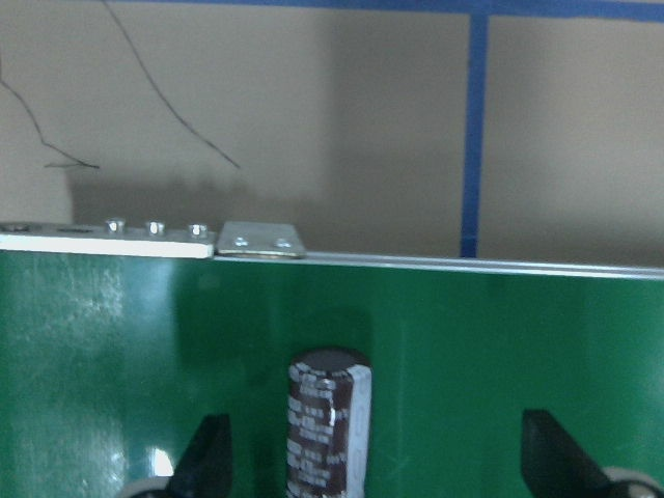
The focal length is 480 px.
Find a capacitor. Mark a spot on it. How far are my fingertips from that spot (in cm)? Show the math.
Where the fingertips would meet: at (371, 423), depth ≈ 16.0 cm
Capacitor: at (330, 378), depth ≈ 17.6 cm
Ahead = object depth − fingertip depth = 17.6 − 16.0 = 1.6 cm
Right of the fingertips ≈ -1.4 cm
Down from the fingertips ≈ -1.1 cm
Straight-line distance = √(ahead² + right² + down²) = √(1.6² + (-1.4)² + (-1.1)²) = 2.4 cm
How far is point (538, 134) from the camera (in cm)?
25.8
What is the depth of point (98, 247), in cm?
16.3
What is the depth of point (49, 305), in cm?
16.6
